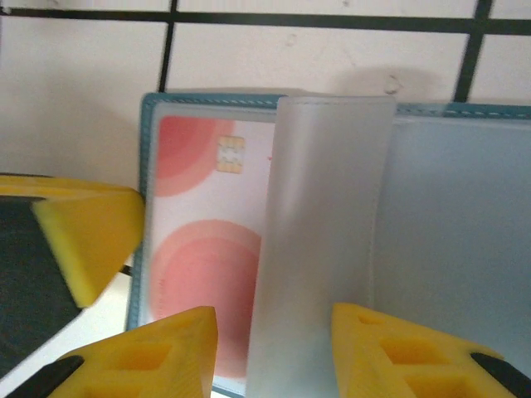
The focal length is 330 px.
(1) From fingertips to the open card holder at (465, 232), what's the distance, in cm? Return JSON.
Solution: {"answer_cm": 5.7}
